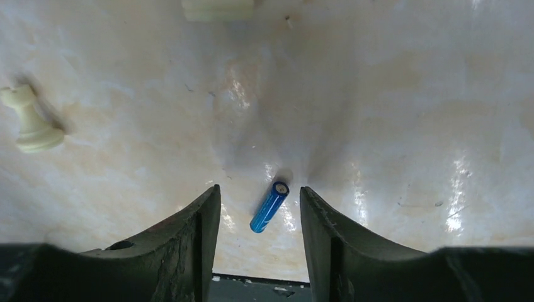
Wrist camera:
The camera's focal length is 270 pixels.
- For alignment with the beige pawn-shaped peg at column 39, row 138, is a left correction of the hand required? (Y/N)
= Y.
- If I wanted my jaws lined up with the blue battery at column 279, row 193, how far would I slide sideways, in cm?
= 1.1 right
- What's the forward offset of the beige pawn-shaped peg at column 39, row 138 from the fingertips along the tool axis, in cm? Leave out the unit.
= 3.2
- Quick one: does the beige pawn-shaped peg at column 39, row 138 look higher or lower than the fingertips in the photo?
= Higher.
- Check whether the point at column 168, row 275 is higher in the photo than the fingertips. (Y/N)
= N.
